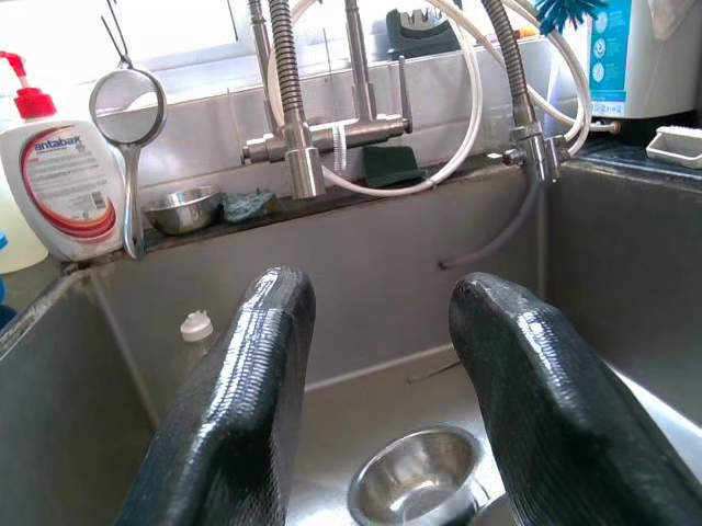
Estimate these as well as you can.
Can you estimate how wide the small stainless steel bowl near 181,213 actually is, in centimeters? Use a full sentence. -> From the image, the width of the small stainless steel bowl near 181,213 is estimated at 7.4 cm.
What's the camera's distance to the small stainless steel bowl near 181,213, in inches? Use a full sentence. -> The small stainless steel bowl near 181,213 is at a depth of 18.0 in.
